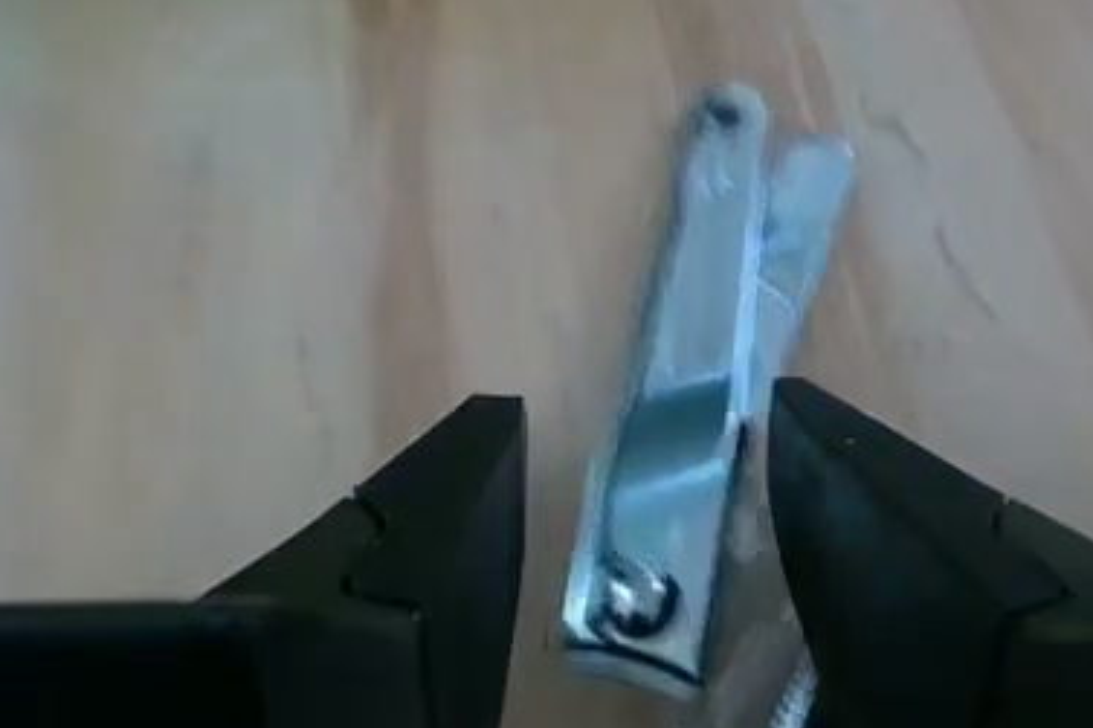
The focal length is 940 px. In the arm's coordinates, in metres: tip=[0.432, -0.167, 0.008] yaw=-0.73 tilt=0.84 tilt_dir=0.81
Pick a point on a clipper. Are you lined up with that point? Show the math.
Clipper: pixel (671, 453)
Spot straight below the gripper: (636, 428)
Offset right in the picture ≈ 0.004 m
Offset up in the picture ≈ -0.003 m
Picture right, in the arm's axes = (cos(yaw), sin(yaw)) = (cos(-0.73), sin(-0.73)) = (0.745, -0.667)
Picture up, in the arm's axes = (-sin(yaw), cos(yaw)) = (0.667, 0.745)
Move = offset right · picture right + offset up · picture up = 0.004 · (0.745, -0.667) + (-0.003) · (0.667, 0.745) = (0.001, -0.005) m
Goal = tip + move = (0.432, -0.167) + (0.001, -0.005) = (0.433, -0.172) m
Distance to move = √(0.001² + (-0.005)²) = 0.005 m
Lined up (within 0.02 m)? 0.005 < 0.02, so yes
